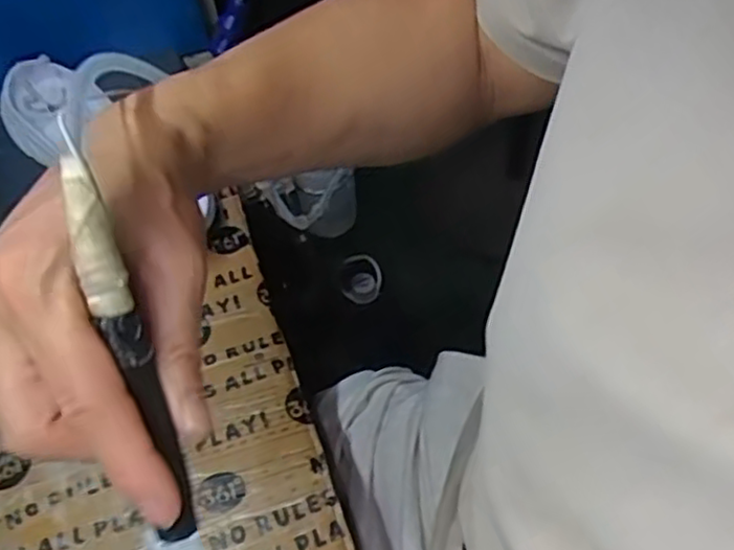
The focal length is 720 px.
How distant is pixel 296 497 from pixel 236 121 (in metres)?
0.294

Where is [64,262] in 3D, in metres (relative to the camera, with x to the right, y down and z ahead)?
(-0.095, -0.003, 0.235)

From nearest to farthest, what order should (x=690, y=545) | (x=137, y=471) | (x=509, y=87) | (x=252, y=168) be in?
(x=690, y=545) < (x=137, y=471) < (x=252, y=168) < (x=509, y=87)

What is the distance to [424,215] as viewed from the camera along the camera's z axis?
1170 mm

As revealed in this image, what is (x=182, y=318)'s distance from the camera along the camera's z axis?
0.258 meters

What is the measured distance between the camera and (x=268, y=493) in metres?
0.508

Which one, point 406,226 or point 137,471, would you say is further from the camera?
point 406,226

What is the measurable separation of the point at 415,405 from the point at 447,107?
0.293 metres

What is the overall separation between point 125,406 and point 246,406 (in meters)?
0.322

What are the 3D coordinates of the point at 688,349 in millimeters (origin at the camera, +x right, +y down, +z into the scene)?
(92, 21, 202)

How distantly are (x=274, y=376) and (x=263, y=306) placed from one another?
66 mm

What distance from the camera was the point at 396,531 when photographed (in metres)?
0.559

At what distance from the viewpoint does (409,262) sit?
1205 mm

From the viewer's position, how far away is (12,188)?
28.76 inches

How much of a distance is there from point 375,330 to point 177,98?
3.137 ft

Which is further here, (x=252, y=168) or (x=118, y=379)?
(x=252, y=168)

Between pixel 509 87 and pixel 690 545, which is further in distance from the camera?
pixel 509 87

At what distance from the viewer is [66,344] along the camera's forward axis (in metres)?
0.229

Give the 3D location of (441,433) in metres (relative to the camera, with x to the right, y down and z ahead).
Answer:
(0.058, 0.123, 0.550)

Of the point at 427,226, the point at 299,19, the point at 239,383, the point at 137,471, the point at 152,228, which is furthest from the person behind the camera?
the point at 427,226

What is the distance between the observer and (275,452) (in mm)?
525

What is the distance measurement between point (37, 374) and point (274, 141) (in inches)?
5.79

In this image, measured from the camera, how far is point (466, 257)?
123.5 centimetres
